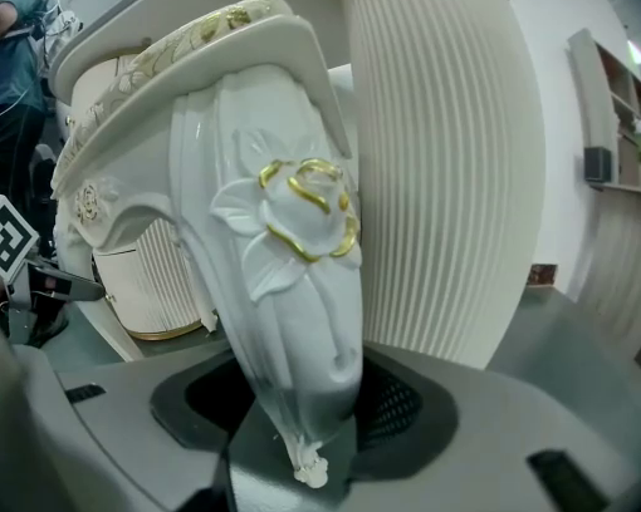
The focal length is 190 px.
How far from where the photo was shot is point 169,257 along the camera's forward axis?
0.347m

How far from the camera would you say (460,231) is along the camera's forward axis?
0.187 meters

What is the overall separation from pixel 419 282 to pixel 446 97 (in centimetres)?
21.0

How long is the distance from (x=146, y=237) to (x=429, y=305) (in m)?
0.529

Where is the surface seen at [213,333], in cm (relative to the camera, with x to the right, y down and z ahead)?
(-26.3, 19.6, 41.1)

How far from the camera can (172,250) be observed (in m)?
0.346

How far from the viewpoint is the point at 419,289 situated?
23.0 centimetres

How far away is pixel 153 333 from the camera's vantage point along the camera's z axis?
375 millimetres

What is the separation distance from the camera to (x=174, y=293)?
0.373 meters

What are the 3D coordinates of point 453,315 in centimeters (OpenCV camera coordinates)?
(17.4, 7.8, 22.0)

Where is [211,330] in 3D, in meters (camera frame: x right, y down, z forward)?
(-0.269, 0.192, 0.416)

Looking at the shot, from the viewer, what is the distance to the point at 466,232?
0.185 meters

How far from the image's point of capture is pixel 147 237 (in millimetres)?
312

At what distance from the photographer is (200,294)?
0.392 m
